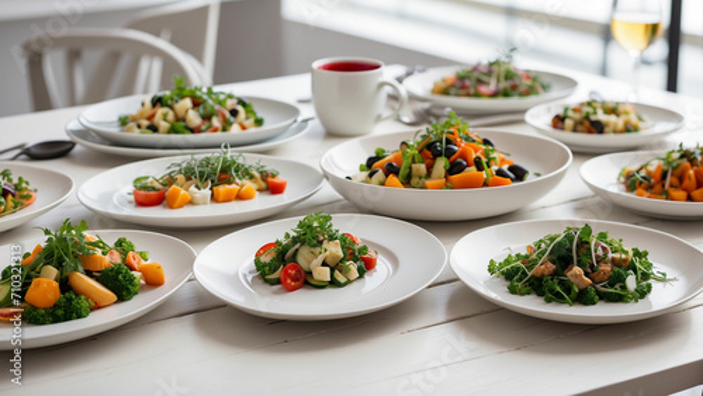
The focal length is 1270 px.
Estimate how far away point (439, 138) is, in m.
1.397
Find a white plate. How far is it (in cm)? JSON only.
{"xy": [328, 302], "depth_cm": 117.3}
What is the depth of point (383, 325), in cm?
118.1
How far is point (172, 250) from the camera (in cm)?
126.5
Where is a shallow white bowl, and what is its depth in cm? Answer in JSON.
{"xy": [450, 201], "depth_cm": 134.4}
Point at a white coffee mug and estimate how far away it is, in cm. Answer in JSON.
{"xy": [352, 94], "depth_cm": 169.5}
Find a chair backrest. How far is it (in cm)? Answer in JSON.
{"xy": [106, 69], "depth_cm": 254.0}
